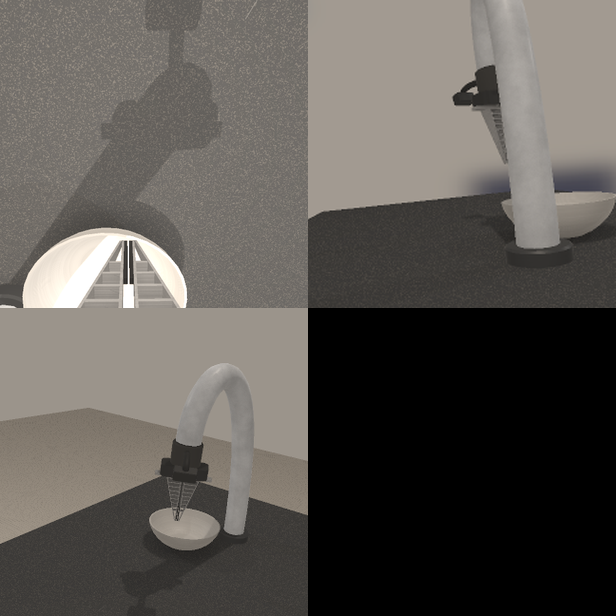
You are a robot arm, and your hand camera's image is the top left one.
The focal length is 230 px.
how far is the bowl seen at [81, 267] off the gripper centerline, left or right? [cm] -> left 6.6
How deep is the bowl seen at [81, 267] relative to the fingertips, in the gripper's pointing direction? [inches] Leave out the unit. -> 5.2
